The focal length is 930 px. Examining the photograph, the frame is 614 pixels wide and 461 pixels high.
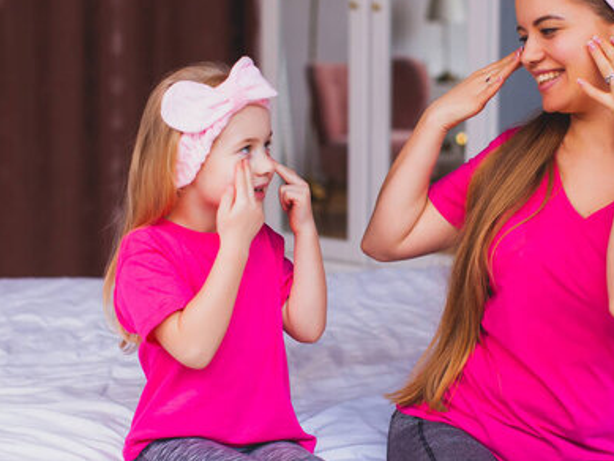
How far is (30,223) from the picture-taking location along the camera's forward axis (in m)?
3.52

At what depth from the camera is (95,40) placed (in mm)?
3477

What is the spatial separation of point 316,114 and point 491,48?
748 millimetres

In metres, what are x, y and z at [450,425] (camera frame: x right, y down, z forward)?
(0.17, 0.23, 1.09)

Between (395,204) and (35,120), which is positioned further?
(35,120)

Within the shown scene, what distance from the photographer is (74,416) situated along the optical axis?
52.1 inches

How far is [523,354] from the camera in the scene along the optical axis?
108 cm

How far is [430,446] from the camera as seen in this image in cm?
105

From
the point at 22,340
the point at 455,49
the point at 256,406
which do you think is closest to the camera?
the point at 256,406

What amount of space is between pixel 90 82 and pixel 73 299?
1.70 metres

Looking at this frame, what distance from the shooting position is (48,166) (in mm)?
3501

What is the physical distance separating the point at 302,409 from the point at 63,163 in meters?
2.34

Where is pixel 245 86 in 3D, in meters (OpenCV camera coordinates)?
(-0.07, -0.18, 1.13)

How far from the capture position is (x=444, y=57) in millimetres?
3078

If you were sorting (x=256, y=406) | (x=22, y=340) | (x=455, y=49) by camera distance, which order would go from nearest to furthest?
(x=256, y=406), (x=22, y=340), (x=455, y=49)

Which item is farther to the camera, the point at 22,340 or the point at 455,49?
the point at 455,49

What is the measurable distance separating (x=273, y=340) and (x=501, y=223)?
321 mm

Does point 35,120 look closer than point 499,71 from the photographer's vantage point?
No

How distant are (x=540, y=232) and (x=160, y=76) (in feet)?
8.75

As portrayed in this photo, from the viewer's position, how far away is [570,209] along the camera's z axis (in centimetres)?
109

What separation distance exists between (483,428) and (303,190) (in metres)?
0.38

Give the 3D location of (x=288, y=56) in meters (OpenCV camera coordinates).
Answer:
(-0.07, -0.67, 3.54)

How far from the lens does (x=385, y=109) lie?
10.9 ft
